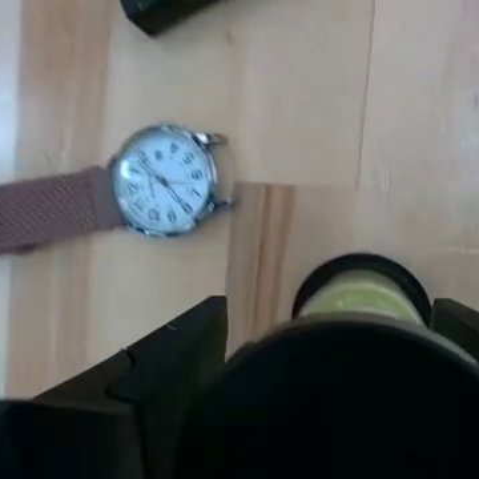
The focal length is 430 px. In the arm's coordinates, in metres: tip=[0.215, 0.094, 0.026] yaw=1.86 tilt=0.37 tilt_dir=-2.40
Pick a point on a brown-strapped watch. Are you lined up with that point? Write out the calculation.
Brown-strapped watch: at (63, 200)
Spot straight below the gripper: (332, 316)
Error right in the image ≈ -0.098 m
Error up in the image ≈ 0.032 m
Image right, in the arm's axes = (cos(yaw), sin(yaw)) = (cos(1.86), sin(1.86)) = (-0.285, 0.958)
Image up, in the arm's axes = (-sin(yaw), cos(yaw)) = (-0.958, -0.285)
Move = error right × image right + error up × image up = -0.098 × (-0.285, 0.958) + 0.032 × (-0.958, -0.285) = (-0.003, -0.103) m
Goal = tip + move = (0.215, 0.094) + (-0.003, -0.103) = (0.212, -0.009) m
Distance to move = √((-0.003)² + (-0.103)²) = 0.103 m
Lined up (within 0.02 m)? 0.103 ≥ 0.02, so no
